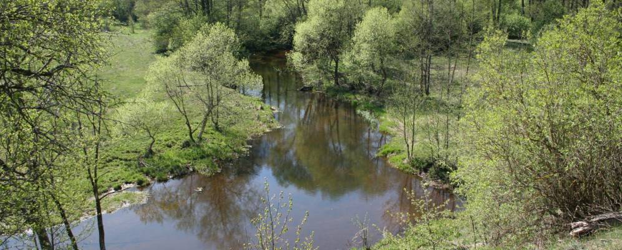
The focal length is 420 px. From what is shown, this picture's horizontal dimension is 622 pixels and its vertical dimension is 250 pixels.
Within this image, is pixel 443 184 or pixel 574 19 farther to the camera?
pixel 443 184

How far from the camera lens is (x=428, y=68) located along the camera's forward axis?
1695 inches

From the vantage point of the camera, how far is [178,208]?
25484 millimetres

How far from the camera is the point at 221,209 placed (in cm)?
2572

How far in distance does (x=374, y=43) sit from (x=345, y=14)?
7.30m

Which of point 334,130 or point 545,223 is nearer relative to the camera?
point 545,223

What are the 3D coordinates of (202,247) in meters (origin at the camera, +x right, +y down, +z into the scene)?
(-5.73, 6.44, 22.08)

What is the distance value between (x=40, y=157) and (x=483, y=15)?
5534 cm

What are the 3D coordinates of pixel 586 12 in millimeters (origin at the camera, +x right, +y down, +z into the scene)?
(11069, -4531, 16828)

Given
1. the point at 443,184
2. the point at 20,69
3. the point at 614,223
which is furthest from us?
the point at 443,184

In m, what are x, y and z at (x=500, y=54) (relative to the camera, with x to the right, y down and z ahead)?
(10.57, -3.95, 23.31)

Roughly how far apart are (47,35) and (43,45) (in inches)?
10.2

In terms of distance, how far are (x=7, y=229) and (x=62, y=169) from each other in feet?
10.4

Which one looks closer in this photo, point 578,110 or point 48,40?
point 48,40

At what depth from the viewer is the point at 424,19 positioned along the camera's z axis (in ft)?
159

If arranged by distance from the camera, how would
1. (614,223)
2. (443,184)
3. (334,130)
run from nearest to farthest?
(614,223), (443,184), (334,130)

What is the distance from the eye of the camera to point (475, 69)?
4747 centimetres

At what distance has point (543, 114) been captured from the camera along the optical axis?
544 inches

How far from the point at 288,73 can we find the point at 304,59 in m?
8.55

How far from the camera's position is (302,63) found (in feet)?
165

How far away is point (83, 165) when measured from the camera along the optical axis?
14.4 m

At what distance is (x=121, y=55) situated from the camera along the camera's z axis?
54.0 meters

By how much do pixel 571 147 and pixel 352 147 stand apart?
23361 mm
